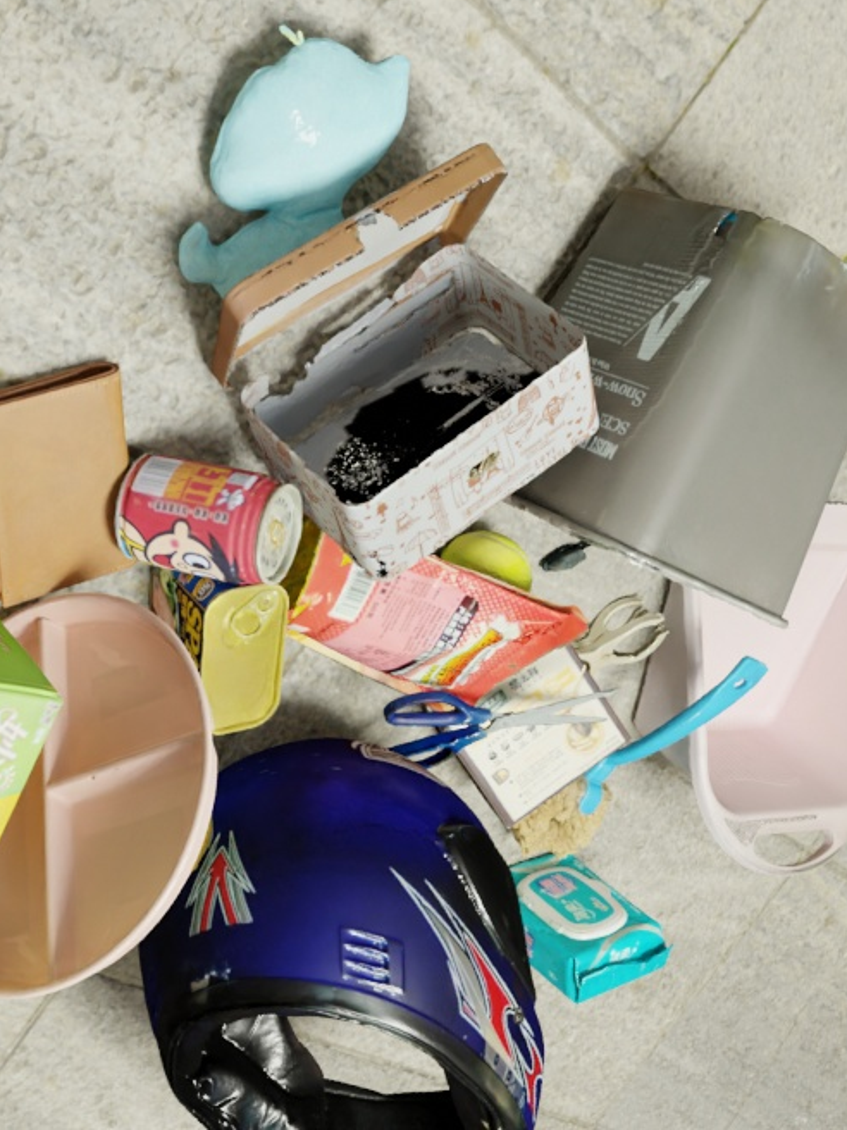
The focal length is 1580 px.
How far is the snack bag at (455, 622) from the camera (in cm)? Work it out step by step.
Edges: (302, 533), (580, 636)
Real span across the line of sight: about 19.2 cm
Span in pixels = sqrt((580 - 302)^2 + (636 - 533)^2) = 296 px
Depth = focal length * real span / span in pixels = 1580 * 19.2 / 296 = 102.5 cm
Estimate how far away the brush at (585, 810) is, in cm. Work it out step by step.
Edges: (523, 855), (765, 674)
Real span across the line of sight: about 22.7 cm
Span in pixels = sqrt((765 - 523)^2 + (855 - 674)^2) = 302 px
Depth = focal length * real span / span in pixels = 1580 * 22.7 / 302 = 118.8 cm
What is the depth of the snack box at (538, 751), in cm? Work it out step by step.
Edges: (469, 778), (596, 683)
Real span across the line of sight: about 11.5 cm
Span in pixels = sqrt((596 - 469)^2 + (778 - 683)^2) = 159 px
Depth = focal length * real span / span in pixels = 1580 * 11.5 / 159 = 114.3 cm
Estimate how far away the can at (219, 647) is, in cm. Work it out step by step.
Edges: (217, 582), (217, 735)
Real span across the line of sight: about 9.5 cm
Span in pixels = 735 - 582 = 153 px
Depth = focal length * real span / span in pixels = 1580 * 9.5 / 153 = 98.1 cm
